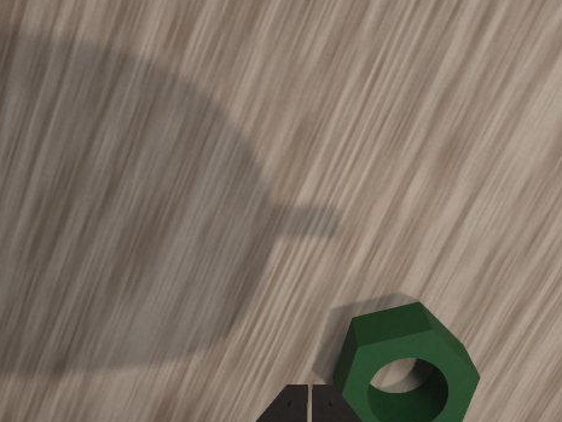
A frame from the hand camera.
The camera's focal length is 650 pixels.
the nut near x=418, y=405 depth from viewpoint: 8.0in
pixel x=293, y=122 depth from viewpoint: 7.5in
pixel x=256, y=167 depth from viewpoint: 7.6in
